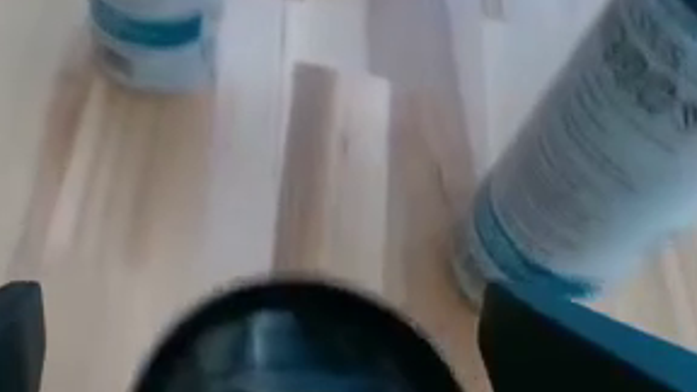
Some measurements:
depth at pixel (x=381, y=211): 13 inches
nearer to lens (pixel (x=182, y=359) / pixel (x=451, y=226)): pixel (x=182, y=359)
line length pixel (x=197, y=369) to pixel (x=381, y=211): 8 inches
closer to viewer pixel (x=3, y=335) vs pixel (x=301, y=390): pixel (x=3, y=335)
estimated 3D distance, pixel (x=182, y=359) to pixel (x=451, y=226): 9 inches
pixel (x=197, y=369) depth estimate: 5 inches
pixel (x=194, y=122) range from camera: 13 inches
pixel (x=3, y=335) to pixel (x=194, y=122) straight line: 10 inches
